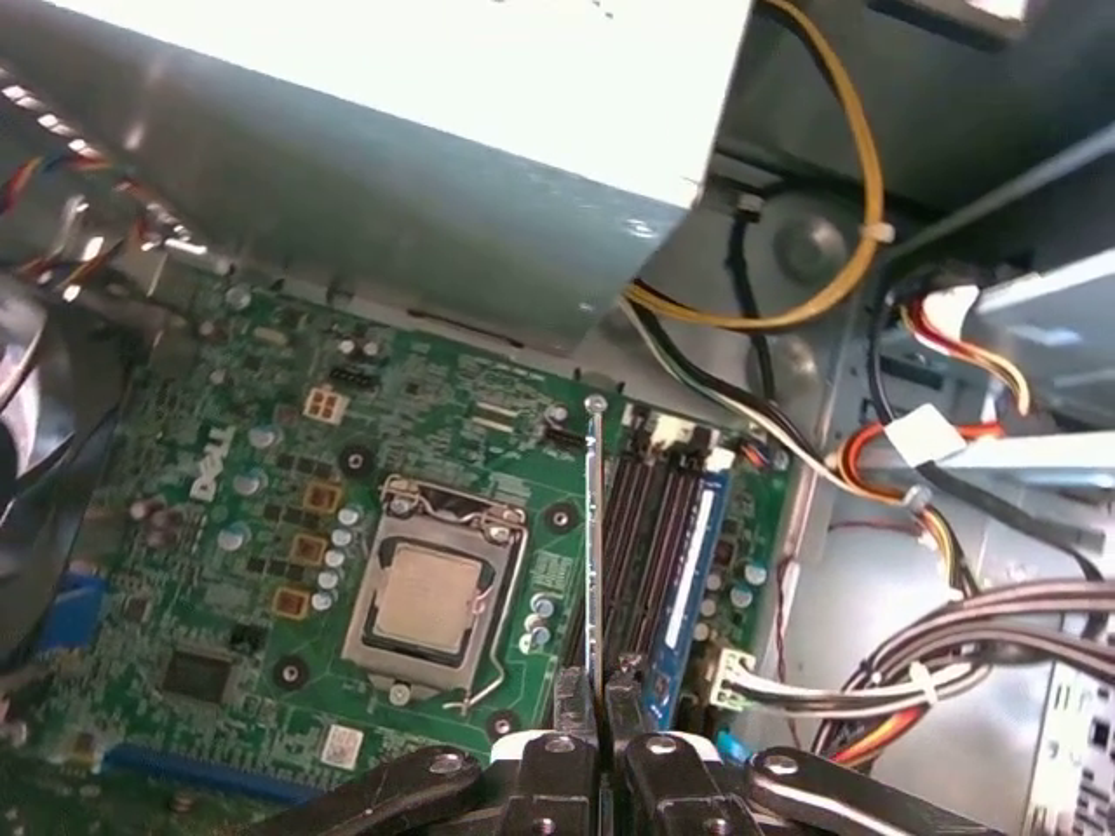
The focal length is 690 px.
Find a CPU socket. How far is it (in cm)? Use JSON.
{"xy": [446, 547], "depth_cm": 23.9}
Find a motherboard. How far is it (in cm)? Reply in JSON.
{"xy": [331, 547], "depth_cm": 23.9}
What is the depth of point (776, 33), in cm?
20.1
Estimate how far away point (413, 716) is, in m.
0.239
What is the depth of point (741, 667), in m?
0.227
